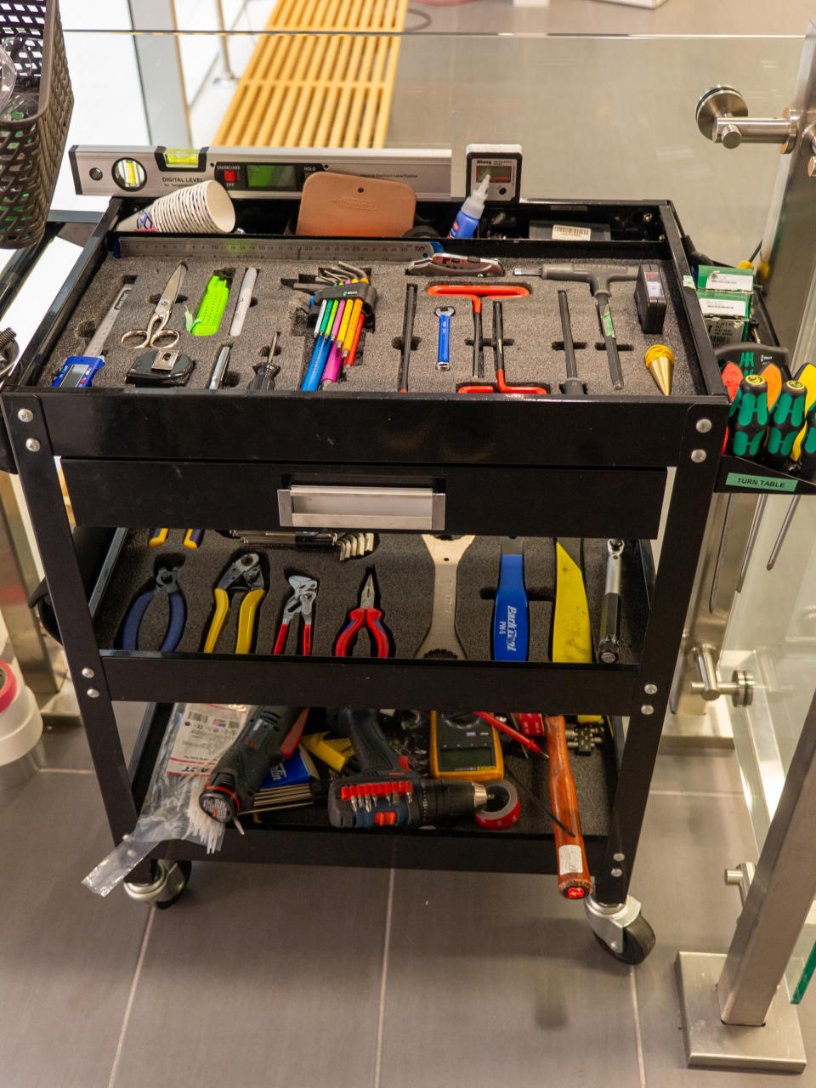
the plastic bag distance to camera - 5.4 feet
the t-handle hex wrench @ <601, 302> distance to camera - 4.7 feet
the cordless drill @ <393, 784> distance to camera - 5.2 feet
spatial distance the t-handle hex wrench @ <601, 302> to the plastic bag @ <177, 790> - 2.1 feet
